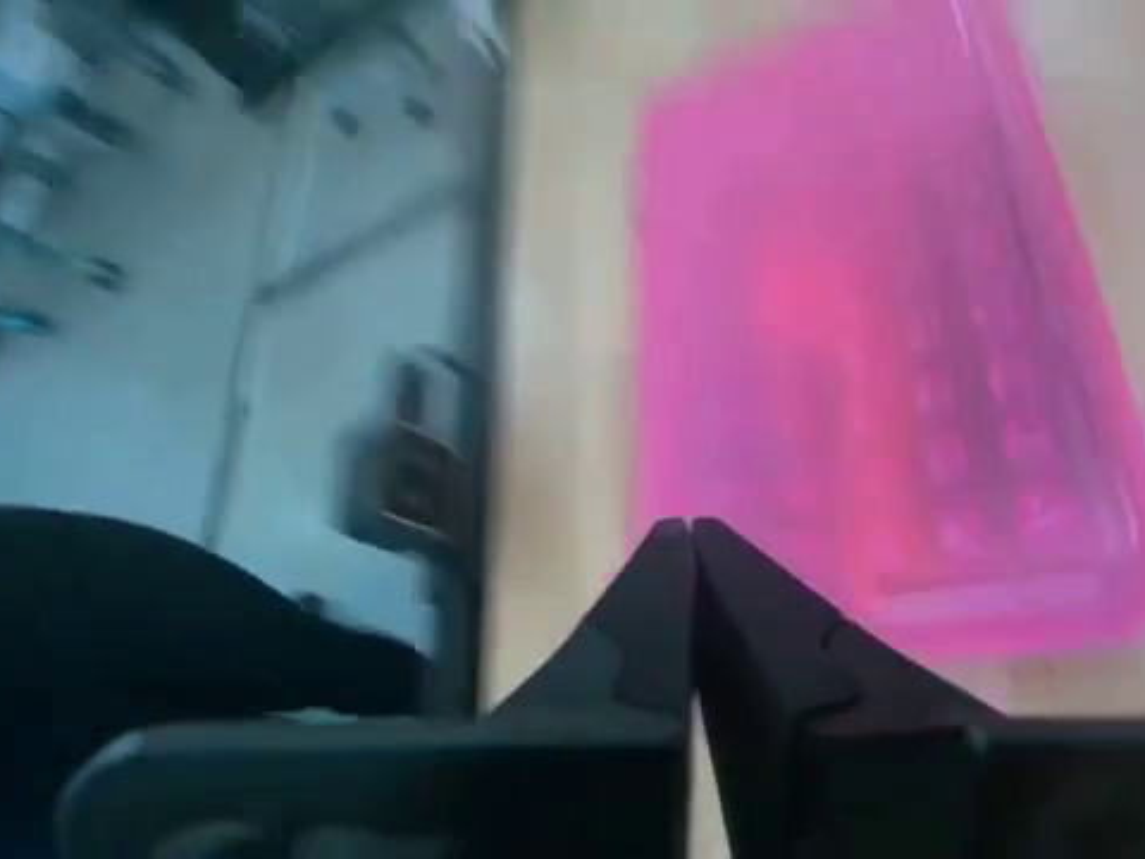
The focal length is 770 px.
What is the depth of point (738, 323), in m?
0.293
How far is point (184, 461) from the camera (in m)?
1.972
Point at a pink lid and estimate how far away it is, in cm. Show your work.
Pixel: (888, 406)
Endpoints: (637, 445), (1096, 291)
Span in pixels = sqrt((1096 - 637)^2 + (445 - 291)^2) = 484 px
Actual span: about 15.9 cm
Distance from the camera = focal length * actual span / span in pixels = 770 * 15.9 / 484 = 25.3 cm
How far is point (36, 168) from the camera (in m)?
2.971
